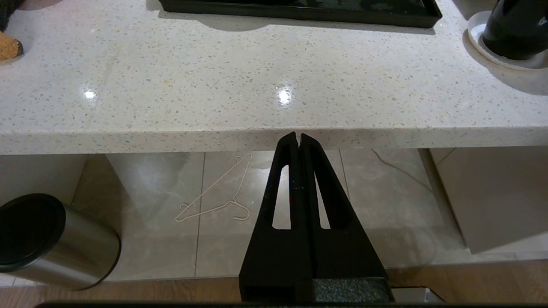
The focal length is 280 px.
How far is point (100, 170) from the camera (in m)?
1.216
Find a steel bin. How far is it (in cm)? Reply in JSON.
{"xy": [55, 242], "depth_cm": 77.9}
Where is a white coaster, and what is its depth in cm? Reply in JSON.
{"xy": [479, 46], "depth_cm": 33.7}
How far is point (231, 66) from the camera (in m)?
0.319
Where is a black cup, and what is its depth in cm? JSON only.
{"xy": [516, 28], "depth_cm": 31.5}
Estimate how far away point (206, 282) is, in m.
1.024
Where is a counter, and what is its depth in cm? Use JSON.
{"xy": [257, 102], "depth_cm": 29.7}
